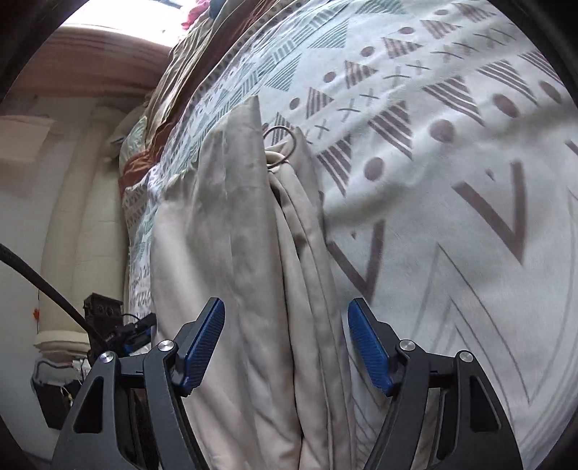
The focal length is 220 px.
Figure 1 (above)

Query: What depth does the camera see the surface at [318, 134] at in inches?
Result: 6.5 in
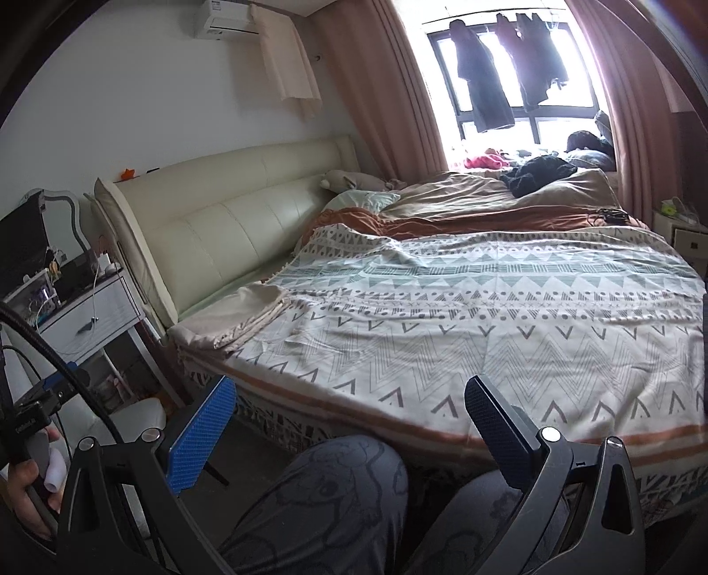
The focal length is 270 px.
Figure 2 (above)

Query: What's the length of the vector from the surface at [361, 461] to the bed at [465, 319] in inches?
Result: 15.0 in
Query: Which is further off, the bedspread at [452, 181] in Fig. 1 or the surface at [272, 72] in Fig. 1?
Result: the surface at [272, 72] in Fig. 1
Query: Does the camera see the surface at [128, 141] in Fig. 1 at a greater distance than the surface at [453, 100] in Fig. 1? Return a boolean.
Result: true
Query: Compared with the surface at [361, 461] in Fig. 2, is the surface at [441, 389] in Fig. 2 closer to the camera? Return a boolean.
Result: false
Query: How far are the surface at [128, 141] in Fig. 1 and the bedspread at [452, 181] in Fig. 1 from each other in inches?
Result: 50.6 in
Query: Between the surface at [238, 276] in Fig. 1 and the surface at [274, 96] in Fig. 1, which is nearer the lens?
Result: the surface at [238, 276] in Fig. 1
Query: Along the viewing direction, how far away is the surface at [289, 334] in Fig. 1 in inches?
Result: 4.5 in
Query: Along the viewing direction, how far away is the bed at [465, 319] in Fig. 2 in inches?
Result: 21.8 in
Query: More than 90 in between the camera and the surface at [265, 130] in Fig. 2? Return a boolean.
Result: false
